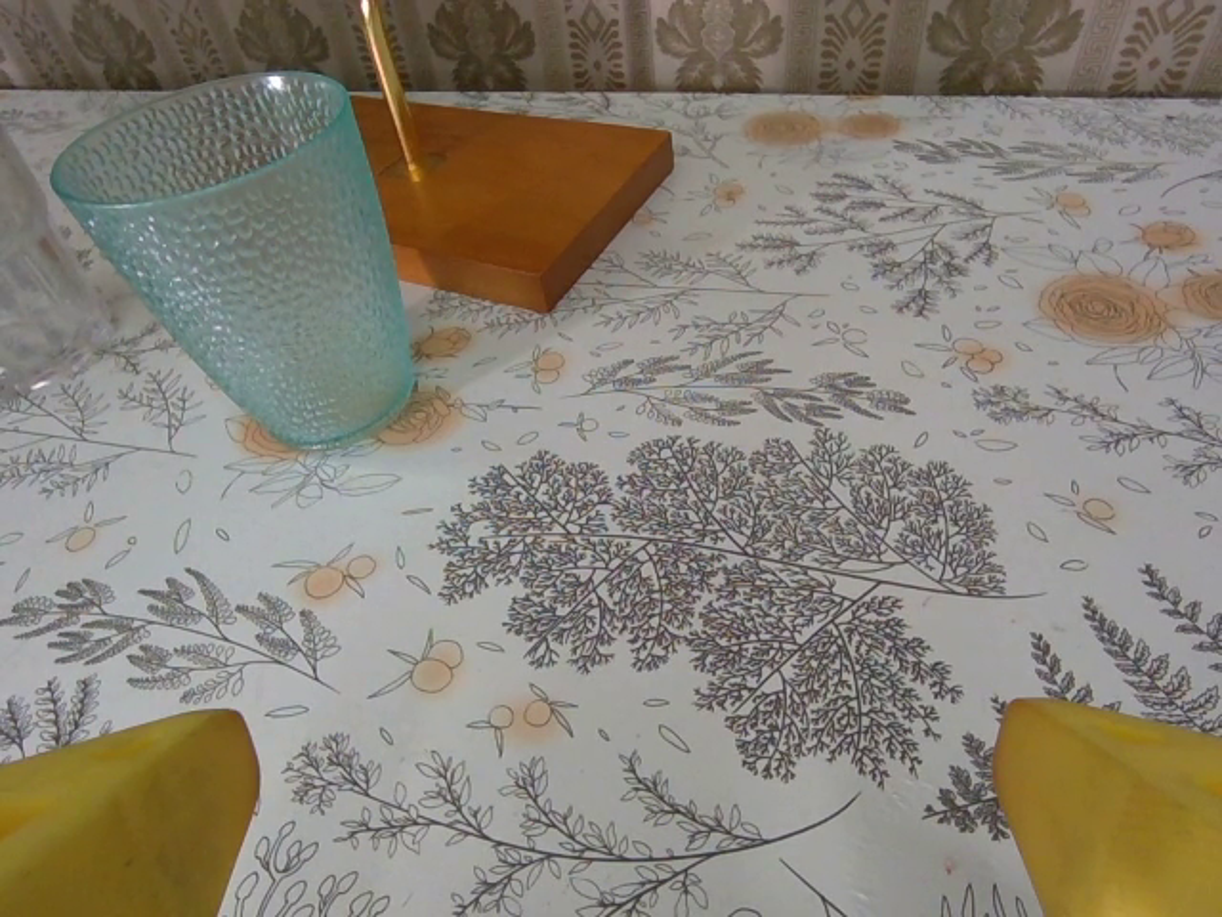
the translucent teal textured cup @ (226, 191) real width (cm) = 6
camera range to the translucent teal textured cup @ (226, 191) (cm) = 17
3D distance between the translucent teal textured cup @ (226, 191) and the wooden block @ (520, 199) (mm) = 160
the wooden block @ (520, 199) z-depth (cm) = 32
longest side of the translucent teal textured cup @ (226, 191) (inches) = 4
